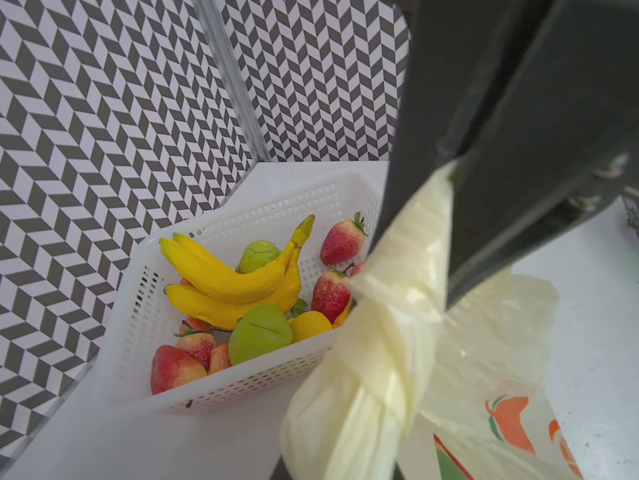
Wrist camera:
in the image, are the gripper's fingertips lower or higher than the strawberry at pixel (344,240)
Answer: Lower
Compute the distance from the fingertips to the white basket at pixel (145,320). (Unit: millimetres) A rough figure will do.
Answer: 360 millimeters
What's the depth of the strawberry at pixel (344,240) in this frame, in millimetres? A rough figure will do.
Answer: 434 millimeters
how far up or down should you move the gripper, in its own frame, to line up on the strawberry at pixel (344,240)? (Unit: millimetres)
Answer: Down 84 millimeters
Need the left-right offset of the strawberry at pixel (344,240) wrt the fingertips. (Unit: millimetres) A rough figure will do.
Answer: Right 26 millimeters
